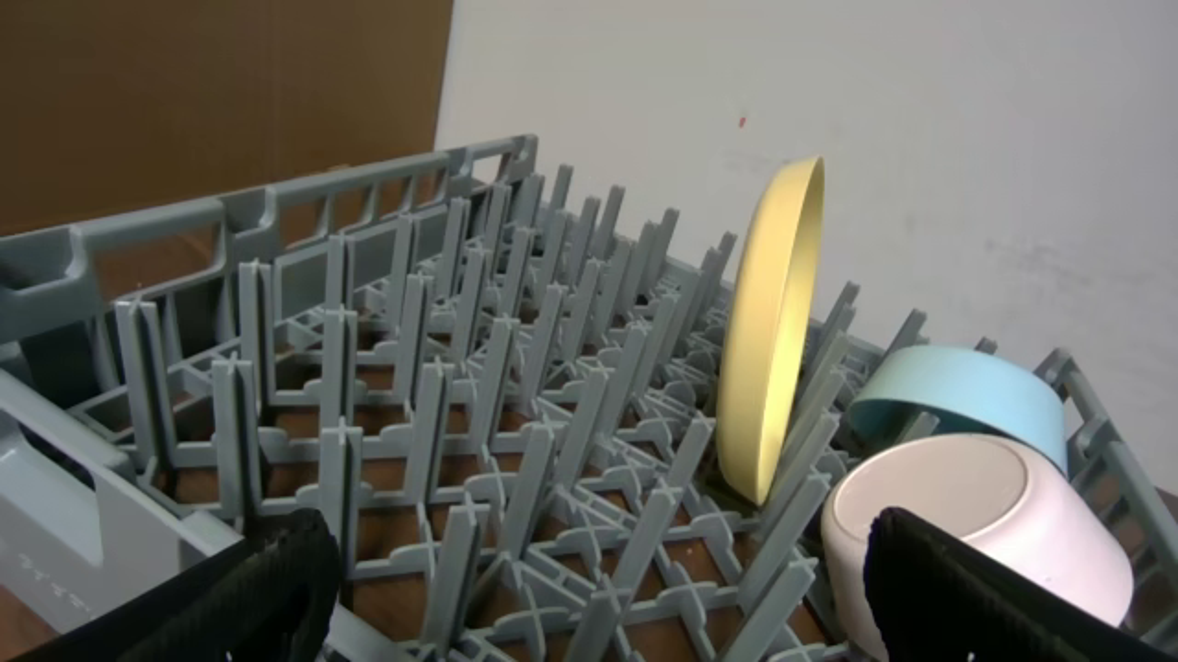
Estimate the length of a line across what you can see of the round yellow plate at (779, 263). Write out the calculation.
Actual size ≈ 15.6 cm
Edges: (738, 490), (796, 162)
Apparent size = √((796 - 738)² + (490 - 162)²) = 333 px
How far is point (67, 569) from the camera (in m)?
0.190
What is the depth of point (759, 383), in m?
0.251
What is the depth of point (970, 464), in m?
0.261
